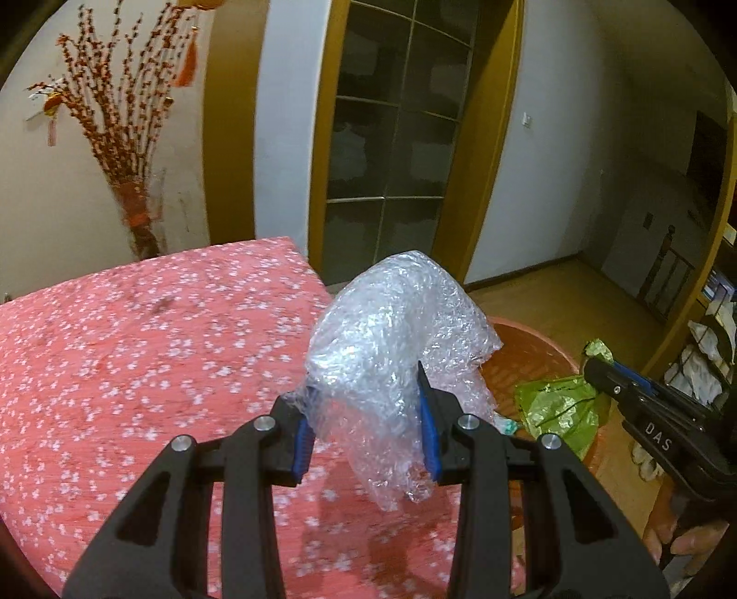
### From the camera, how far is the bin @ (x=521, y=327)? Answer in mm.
approximately 377 mm

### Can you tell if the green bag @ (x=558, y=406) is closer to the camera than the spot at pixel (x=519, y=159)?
yes

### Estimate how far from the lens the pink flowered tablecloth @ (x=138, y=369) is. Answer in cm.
approximately 21.8 cm

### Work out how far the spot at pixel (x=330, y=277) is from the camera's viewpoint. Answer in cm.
approximately 157.1 cm

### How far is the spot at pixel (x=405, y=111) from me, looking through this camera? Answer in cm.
approximately 116.9 cm

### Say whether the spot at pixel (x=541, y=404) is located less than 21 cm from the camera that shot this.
yes

